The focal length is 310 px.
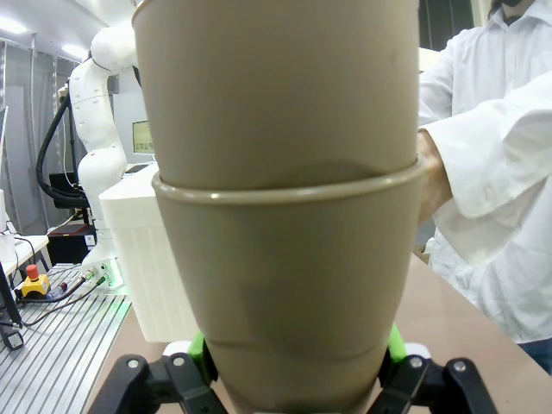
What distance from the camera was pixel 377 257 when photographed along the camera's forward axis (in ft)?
0.21

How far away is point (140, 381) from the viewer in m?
0.08

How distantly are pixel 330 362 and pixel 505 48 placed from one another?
0.63 meters

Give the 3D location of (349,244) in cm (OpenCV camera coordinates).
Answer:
(1.5, 0.5, 6.2)

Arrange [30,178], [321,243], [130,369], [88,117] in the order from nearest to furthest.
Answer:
1. [321,243]
2. [130,369]
3. [88,117]
4. [30,178]

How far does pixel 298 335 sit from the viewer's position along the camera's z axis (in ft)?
0.23

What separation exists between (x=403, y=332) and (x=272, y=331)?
0.43 meters

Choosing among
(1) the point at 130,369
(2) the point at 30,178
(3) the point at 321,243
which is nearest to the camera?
(3) the point at 321,243

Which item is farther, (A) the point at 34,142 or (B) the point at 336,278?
(A) the point at 34,142

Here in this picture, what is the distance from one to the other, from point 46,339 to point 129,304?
10.06 inches

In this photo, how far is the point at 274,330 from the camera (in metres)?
0.07

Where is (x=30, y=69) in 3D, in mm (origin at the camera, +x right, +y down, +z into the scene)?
(-3276, -1993, 2837)

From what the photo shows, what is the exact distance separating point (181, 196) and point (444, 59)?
697 mm

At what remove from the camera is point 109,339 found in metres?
0.60

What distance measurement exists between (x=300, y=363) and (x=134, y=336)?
440 mm

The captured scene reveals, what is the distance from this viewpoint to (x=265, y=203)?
0.06 m

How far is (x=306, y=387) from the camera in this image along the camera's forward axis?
8.0cm

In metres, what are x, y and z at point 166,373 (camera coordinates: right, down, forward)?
(-0.036, 0.052, 0.089)

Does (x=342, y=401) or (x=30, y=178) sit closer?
(x=342, y=401)

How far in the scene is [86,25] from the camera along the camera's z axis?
2.91 metres

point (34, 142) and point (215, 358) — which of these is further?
point (34, 142)

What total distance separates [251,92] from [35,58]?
15.905 ft

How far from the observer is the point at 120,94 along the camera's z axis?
4.67 metres
